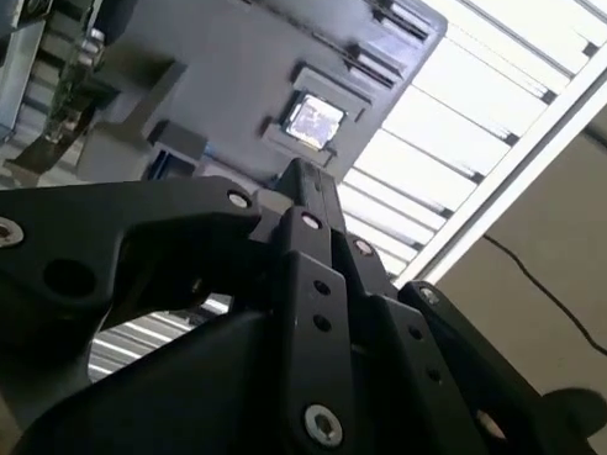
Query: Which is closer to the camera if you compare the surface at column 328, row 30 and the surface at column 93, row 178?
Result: The surface at column 93, row 178.
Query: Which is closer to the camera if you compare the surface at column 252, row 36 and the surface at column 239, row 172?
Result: The surface at column 252, row 36.
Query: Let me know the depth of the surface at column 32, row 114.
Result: ~35.7 centimeters.
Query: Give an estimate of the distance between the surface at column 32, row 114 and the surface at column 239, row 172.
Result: ~16.2 centimeters.
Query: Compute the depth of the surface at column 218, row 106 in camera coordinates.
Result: ~34.7 centimeters.
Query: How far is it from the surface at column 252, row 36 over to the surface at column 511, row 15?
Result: ~17.6 centimeters.
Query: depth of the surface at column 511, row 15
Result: ~32.4 centimeters.
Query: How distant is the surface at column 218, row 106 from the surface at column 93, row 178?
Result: ~14.1 centimeters.
